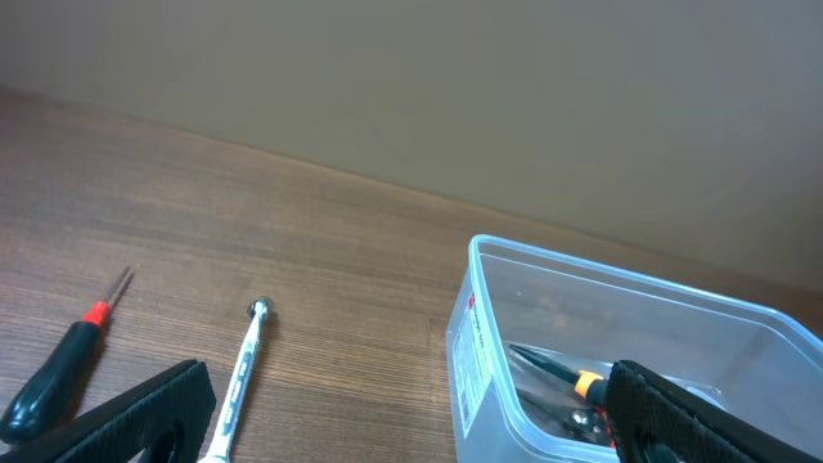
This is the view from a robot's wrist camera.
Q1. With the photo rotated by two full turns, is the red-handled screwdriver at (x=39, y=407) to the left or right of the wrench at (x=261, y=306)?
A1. left

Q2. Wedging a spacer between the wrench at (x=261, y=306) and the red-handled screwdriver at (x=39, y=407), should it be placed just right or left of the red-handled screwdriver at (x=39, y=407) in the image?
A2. right

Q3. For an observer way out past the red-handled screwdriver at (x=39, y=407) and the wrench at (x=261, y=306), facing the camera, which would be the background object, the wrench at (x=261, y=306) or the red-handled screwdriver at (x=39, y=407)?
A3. the red-handled screwdriver

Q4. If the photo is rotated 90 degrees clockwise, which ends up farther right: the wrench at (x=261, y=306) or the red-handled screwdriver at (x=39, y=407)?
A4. the wrench

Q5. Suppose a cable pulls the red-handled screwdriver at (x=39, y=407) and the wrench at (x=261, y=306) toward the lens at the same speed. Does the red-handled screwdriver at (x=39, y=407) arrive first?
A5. yes

